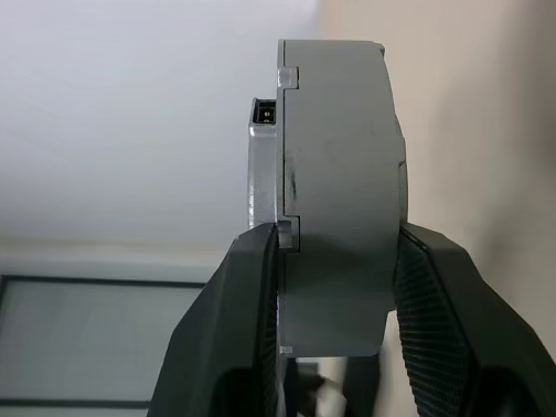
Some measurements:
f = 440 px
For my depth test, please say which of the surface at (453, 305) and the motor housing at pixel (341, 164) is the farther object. motor housing at pixel (341, 164)
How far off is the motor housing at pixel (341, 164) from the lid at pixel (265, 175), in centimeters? 2
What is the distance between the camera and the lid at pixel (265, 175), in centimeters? 10
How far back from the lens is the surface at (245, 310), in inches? 3
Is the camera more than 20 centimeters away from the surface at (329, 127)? no
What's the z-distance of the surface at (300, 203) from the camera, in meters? 0.09
